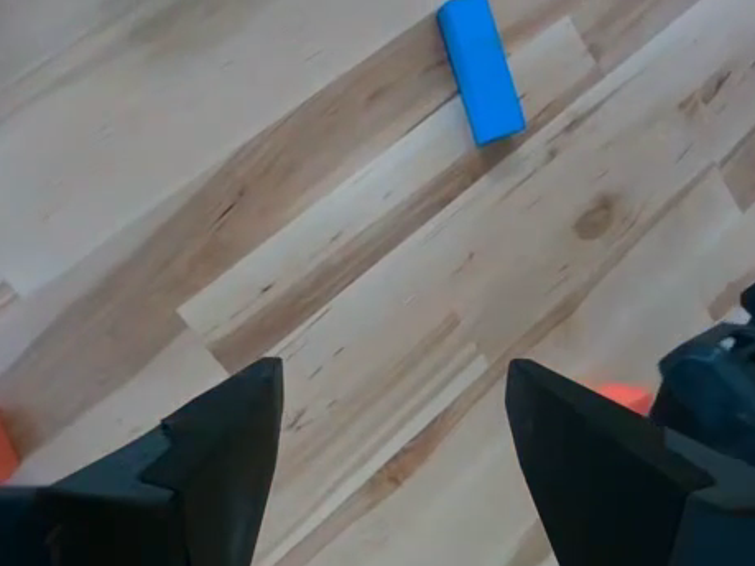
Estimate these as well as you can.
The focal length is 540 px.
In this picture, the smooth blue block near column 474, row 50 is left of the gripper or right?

Right

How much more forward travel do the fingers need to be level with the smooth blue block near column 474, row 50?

Approximately 209 mm

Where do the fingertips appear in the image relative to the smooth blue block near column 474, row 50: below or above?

Below

